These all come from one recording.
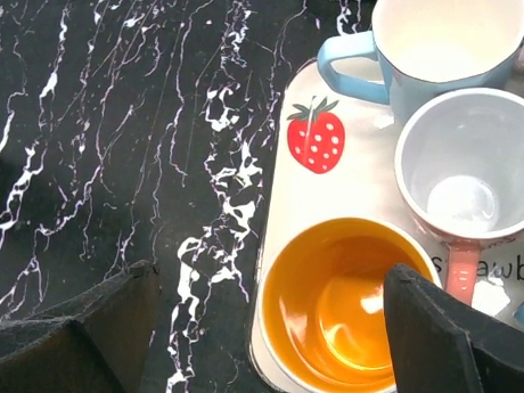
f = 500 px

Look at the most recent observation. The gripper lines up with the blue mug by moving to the right.
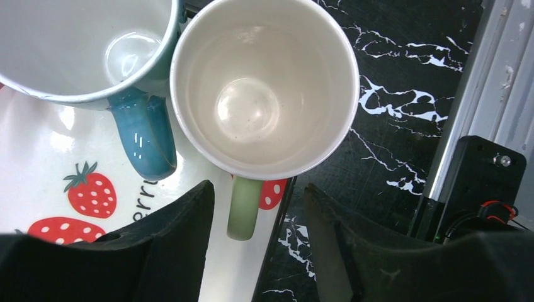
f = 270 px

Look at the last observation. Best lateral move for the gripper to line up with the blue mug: left.
